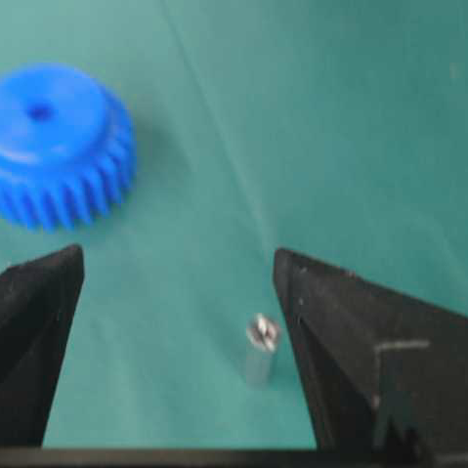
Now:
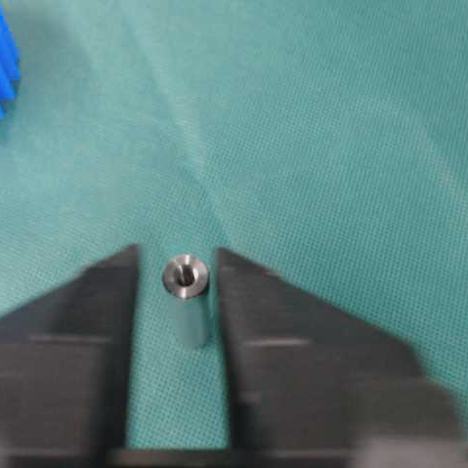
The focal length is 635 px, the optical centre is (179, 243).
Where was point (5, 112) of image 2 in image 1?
[124, 198]
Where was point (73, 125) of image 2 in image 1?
[173, 210]
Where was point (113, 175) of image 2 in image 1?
[201, 250]
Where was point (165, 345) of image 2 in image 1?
[234, 381]
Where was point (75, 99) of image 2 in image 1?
[175, 190]
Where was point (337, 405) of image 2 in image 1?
on the gripper
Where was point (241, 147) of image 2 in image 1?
[300, 236]
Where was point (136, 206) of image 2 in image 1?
[217, 275]
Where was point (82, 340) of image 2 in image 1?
on the gripper
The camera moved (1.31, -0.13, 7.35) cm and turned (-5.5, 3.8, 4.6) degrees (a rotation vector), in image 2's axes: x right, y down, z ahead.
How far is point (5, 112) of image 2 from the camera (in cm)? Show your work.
In image 1: (124, 198)
Lens distortion: small
With the camera's turn undone = (124, 198) rotated by (5.5, -3.8, -4.6) degrees = (74, 142)
Shift in x = 74 - 5 = 69 px
Pixels from centre = 74 - 179 = -105 px
Depth = (focal length × move right - pixels from centre × move ahead) / shift = (635 × 1.31 - (-105) × 7.35) / 69 = (831.85 - (-771.75)) / 69 = 1603.6 / 69 = 23.2 cm
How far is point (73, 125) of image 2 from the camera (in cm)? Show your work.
In image 1: (173, 210)
Lens distortion: small
With the camera's turn undone = (173, 210) rotated by (5.5, -3.8, -4.6) degrees = (125, 151)
Shift in x = 125 - 73 = 52 px
Pixels from centre = 125 - 179 = -54 px
Depth = (focal length × move right - pixels from centre × move ahead) / shift = (635 × 1.31 - (-54) × 7.35) / 52 = (831.85 - (-396.9)) / 52 = 1228.75 / 52 = 23.6 cm
